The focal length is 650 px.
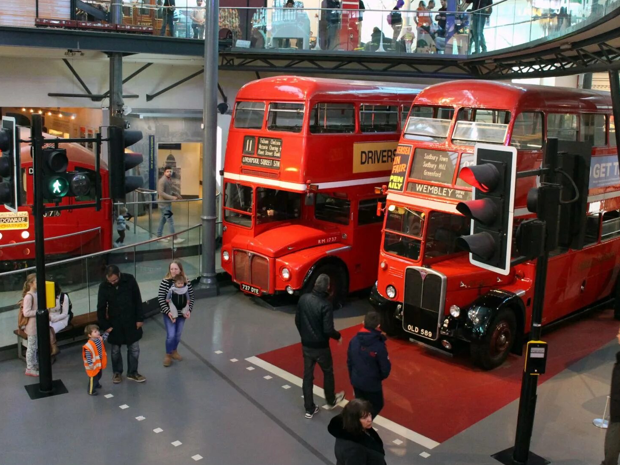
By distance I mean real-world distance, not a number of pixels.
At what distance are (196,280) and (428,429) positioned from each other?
6763 millimetres

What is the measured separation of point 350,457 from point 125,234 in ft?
40.6

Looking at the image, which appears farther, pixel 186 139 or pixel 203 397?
pixel 186 139

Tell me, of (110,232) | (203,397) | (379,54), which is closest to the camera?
(203,397)

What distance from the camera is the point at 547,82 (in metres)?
27.7

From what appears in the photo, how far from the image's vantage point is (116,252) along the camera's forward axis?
11.7m

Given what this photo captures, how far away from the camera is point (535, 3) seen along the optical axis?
14.6 m

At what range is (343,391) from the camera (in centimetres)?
895

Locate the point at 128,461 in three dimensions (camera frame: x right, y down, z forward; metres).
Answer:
(-2.02, 2.55, 7.28)

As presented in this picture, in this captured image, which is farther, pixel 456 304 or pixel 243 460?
pixel 456 304

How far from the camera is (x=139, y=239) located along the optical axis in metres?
16.0

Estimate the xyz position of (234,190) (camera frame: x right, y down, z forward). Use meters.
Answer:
(-1.55, -0.86, 13.39)

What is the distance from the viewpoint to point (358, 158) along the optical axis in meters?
13.0

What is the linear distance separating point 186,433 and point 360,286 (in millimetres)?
6260

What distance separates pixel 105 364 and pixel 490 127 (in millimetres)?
6574

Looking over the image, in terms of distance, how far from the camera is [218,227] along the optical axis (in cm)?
1605

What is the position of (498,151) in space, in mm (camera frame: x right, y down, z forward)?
(1850, -799, 6459)

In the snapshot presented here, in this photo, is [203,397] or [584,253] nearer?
[203,397]

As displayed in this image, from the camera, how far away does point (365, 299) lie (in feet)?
45.4

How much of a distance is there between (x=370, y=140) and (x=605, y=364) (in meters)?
5.97

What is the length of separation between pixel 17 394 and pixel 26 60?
1146 cm

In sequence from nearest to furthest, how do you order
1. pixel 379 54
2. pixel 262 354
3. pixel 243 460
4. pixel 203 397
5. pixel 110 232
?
1. pixel 243 460
2. pixel 203 397
3. pixel 262 354
4. pixel 110 232
5. pixel 379 54

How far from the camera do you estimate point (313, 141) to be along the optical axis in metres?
12.2
